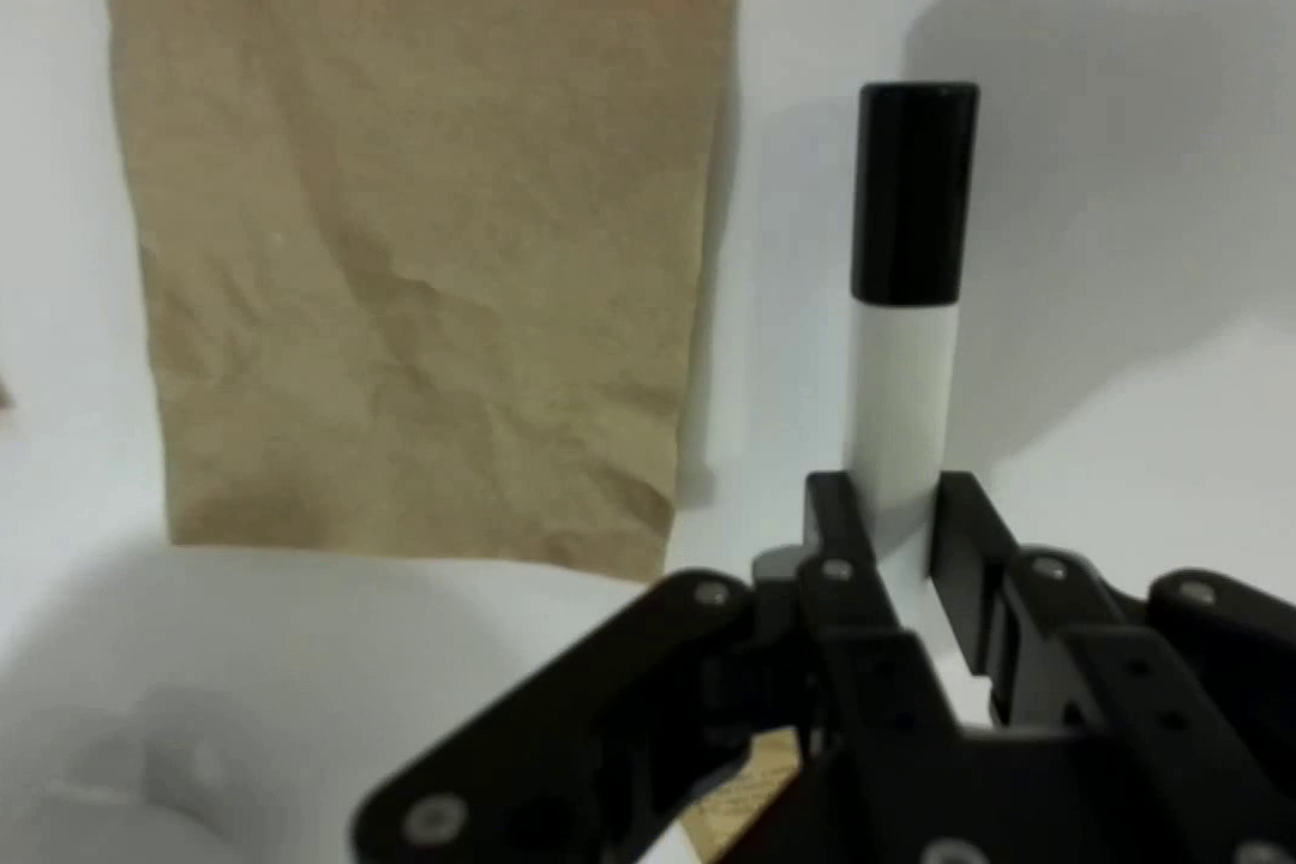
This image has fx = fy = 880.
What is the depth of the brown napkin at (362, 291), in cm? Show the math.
Real span ≈ 10.1 cm
Edges: (143, 291), (700, 291)
Span in pixels = 700 - 143 = 557 px
Depth = focal length * real span / span in pixels = 880 * 10.1 / 557 = 16.0 cm
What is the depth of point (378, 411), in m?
0.170
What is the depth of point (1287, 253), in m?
0.171
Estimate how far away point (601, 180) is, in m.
0.155
